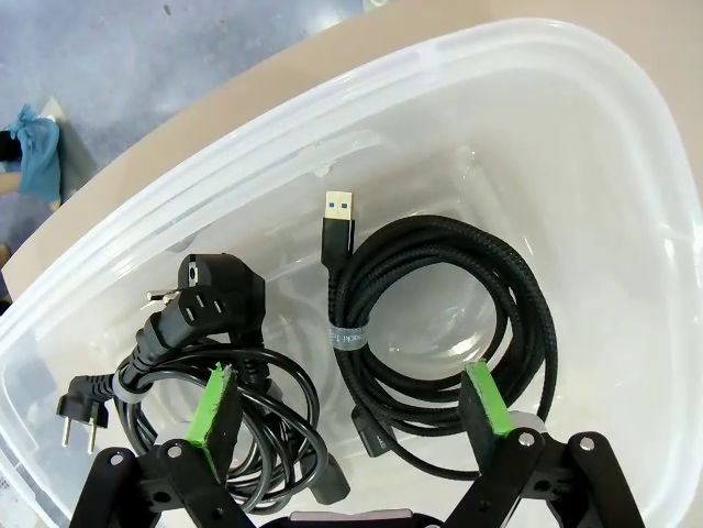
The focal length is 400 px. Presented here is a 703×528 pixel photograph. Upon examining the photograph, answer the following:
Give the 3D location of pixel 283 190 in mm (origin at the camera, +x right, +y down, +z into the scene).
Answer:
(-29, -36, 173)

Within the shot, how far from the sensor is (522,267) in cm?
15.2

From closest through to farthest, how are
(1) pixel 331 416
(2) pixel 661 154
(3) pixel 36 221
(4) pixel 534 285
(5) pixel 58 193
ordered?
(2) pixel 661 154
(4) pixel 534 285
(1) pixel 331 416
(5) pixel 58 193
(3) pixel 36 221

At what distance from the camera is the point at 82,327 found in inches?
7.95

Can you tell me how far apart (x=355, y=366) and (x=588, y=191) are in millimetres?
137

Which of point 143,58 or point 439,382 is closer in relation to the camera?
point 439,382

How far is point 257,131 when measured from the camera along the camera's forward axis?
8.3cm

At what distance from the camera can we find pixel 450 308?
0.195m

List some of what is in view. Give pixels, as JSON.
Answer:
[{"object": "braided USB cable", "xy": [439, 331]}, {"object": "power cord", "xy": [210, 331]}, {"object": "clear plastic bin", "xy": [615, 165]}]

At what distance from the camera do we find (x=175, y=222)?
10.8cm

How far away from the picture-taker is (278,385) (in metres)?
0.208

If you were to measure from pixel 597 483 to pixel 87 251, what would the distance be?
149 millimetres

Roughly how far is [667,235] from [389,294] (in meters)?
0.134

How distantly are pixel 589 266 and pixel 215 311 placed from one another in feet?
0.543

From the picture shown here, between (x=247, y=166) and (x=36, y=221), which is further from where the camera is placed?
(x=36, y=221)

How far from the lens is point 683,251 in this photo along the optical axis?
0.246 ft

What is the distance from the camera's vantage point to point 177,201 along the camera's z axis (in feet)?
0.318

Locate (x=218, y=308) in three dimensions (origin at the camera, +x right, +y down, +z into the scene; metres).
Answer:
(-0.051, 0.014, 0.149)
